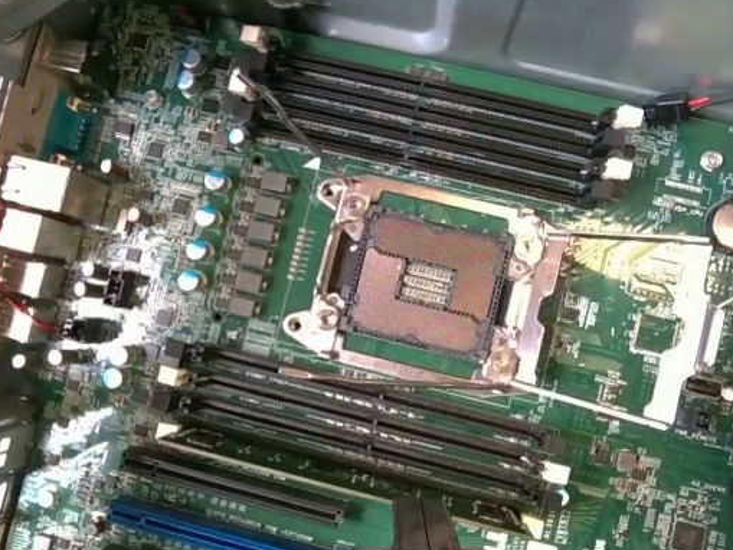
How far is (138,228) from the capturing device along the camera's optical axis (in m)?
0.239

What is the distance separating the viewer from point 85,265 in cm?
22.6

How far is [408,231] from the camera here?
229mm

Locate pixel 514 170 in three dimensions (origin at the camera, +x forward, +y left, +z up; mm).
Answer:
(228, -60, 42)

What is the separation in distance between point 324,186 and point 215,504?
0.447 feet

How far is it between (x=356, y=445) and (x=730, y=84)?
0.191m

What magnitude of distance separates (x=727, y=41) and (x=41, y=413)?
0.288 metres

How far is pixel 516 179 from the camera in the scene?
0.225 meters

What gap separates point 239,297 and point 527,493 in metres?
0.134

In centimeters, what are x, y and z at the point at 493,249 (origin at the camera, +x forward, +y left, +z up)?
(22.5, -5.0, 1.0)

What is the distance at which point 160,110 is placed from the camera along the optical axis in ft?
0.798

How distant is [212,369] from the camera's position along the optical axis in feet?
0.749

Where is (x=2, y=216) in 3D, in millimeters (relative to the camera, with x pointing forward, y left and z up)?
(214, 137, 22)

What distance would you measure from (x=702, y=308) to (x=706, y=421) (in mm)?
64

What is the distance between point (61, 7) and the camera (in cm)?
22.7

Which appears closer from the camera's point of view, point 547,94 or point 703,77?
point 703,77

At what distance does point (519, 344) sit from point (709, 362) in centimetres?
6.6

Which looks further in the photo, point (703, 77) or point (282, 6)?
point (282, 6)

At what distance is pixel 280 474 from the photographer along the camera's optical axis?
20.3cm

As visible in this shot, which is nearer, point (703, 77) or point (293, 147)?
point (703, 77)

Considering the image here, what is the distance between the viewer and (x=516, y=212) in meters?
0.227
